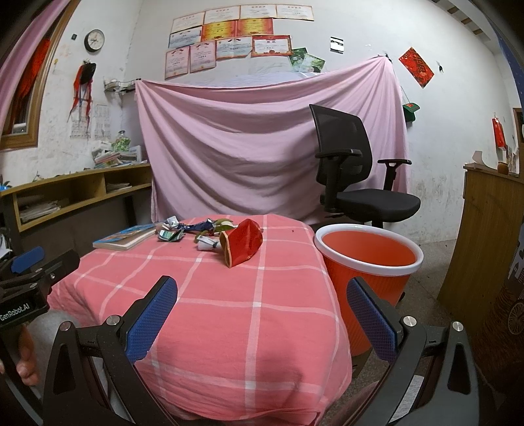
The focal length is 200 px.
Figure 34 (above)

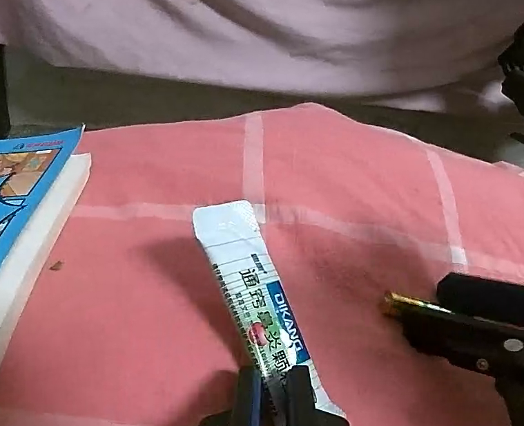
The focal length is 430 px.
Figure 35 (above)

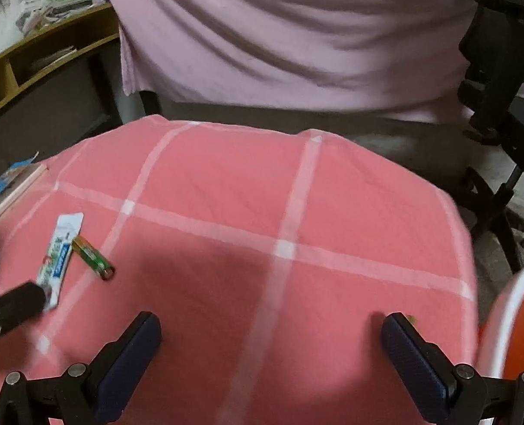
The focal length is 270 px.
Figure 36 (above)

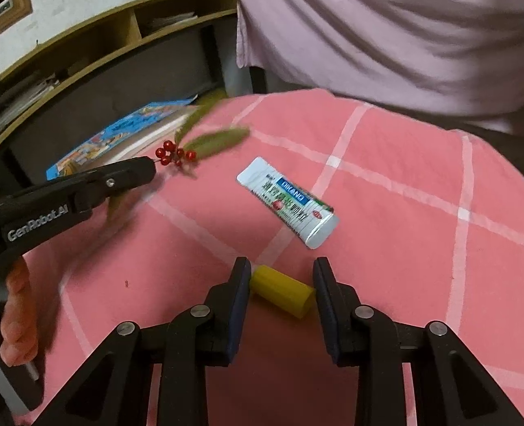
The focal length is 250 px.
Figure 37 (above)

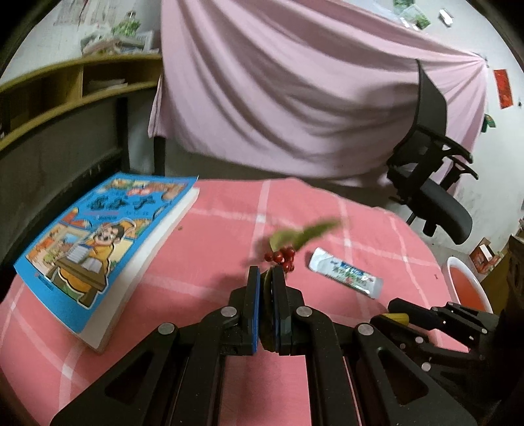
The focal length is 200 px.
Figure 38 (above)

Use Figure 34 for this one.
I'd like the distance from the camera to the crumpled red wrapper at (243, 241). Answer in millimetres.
about 327 mm
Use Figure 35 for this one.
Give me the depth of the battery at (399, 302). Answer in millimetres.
about 151 mm
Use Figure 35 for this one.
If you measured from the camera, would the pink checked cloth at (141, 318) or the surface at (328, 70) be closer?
the pink checked cloth at (141, 318)
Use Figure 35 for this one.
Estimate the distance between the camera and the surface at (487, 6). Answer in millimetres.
about 779 mm
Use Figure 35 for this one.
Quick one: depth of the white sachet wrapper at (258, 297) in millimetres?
about 125 mm
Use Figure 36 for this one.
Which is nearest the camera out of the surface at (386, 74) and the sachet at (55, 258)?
the sachet at (55, 258)
